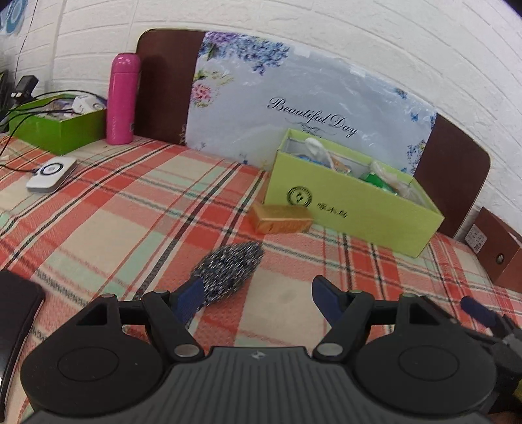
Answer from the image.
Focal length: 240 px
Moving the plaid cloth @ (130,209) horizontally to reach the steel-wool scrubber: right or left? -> right
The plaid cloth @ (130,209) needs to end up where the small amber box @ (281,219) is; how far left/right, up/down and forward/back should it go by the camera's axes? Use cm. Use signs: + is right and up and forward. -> 19.0, -1.2, 2.3
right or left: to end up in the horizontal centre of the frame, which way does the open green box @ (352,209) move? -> left
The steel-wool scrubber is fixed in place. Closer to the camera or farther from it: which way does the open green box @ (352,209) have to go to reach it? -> closer
